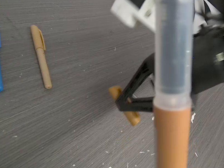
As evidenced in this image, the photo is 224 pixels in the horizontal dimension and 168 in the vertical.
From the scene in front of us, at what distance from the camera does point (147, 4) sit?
0.197 m

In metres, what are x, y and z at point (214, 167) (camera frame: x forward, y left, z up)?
(0.343, -0.213, -0.166)

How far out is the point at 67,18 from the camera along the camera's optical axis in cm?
48.8

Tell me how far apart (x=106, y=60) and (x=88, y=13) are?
15.7 centimetres

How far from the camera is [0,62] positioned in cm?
35.5

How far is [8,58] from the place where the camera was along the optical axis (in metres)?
0.369

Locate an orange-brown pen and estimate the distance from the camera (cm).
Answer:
(172,147), 5.4 cm

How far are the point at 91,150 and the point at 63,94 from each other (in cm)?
10.5

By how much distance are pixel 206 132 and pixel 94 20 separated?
39.1 cm

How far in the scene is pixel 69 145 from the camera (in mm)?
304

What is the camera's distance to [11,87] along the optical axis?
0.339m

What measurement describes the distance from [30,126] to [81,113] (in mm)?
71

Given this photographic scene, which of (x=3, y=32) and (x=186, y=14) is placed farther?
(x=3, y=32)

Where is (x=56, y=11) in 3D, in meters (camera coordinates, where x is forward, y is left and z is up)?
(0.489, 0.118, 0.156)

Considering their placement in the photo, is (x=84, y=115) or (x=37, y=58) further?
(x=37, y=58)

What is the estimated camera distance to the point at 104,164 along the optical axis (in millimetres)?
297

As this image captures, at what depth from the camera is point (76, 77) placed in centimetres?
38.6
